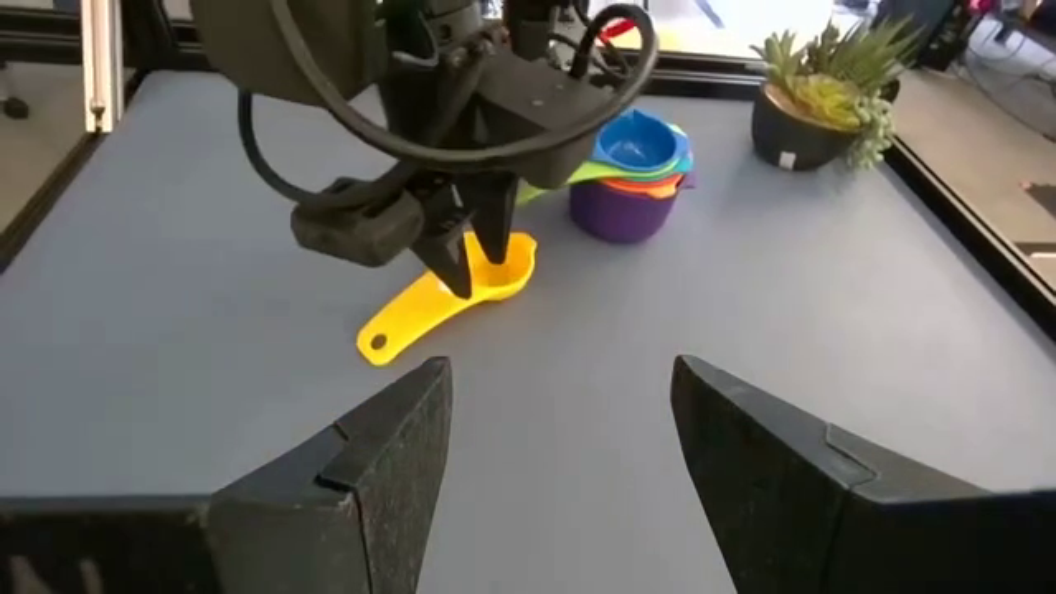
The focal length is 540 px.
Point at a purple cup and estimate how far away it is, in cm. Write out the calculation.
Position in the image: (621, 216)
Opposite edges: (572, 207), (663, 222)
Apparent size = √((663 − 572)² + (222 − 207)²) = 92 px
Physical size ≈ 6.9 cm
Distance = focal length × physical size / apparent size = 540 × 6.9 / 92 = 40.5 cm
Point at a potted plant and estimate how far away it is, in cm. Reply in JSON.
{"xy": [822, 108], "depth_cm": 45.1}
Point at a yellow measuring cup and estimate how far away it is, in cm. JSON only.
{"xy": [426, 304], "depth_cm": 33.5}
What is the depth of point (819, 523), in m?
0.063
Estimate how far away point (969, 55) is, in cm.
290.8
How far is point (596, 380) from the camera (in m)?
0.328
